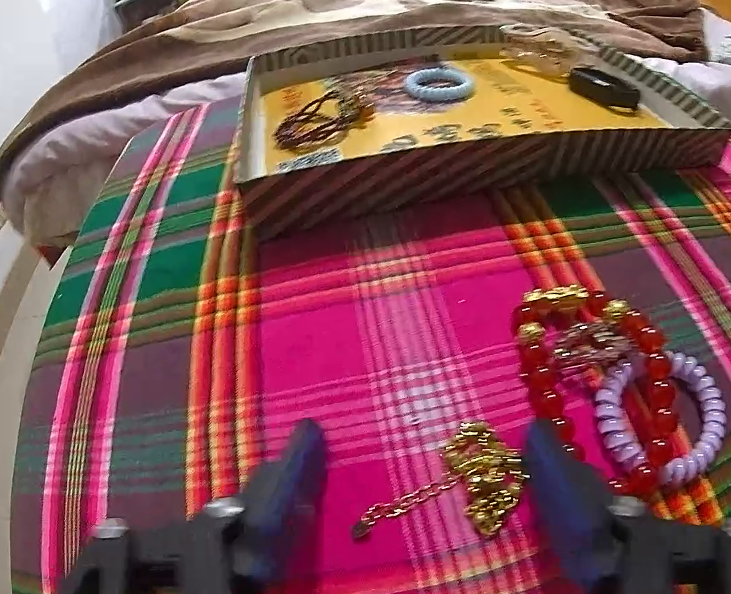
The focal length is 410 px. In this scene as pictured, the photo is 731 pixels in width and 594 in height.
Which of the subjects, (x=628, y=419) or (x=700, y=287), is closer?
(x=628, y=419)

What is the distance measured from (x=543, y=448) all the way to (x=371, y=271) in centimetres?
10.2

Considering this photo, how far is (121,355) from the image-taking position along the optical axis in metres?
0.16

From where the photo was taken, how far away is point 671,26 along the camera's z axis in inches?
28.24

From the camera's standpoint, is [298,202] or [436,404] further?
[298,202]

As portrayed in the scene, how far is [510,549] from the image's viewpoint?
0.10 meters

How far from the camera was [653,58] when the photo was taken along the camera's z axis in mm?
574

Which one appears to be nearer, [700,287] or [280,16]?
[700,287]

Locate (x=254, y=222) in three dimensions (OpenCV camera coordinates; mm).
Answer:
(-51, -34, 182)

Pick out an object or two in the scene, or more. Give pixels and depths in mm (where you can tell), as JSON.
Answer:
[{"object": "black bangle", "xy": [606, 88]}, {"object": "red bead bracelet", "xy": [539, 380]}, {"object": "striped box", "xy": [499, 165], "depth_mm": 184}, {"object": "lilac coil band", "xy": [713, 420]}, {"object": "blue coil band", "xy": [438, 85]}, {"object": "dark beaded strand", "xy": [311, 118]}]

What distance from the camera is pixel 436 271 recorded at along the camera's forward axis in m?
0.17

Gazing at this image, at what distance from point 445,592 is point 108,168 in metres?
0.64

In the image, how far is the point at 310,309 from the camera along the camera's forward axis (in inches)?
6.40

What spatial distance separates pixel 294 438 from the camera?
107 millimetres

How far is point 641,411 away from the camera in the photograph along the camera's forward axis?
114 millimetres

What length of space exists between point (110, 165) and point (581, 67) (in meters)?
0.60

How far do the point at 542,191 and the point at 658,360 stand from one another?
0.12m

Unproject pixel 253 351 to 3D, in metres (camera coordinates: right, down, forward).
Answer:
(-0.043, 0.020, 0.153)
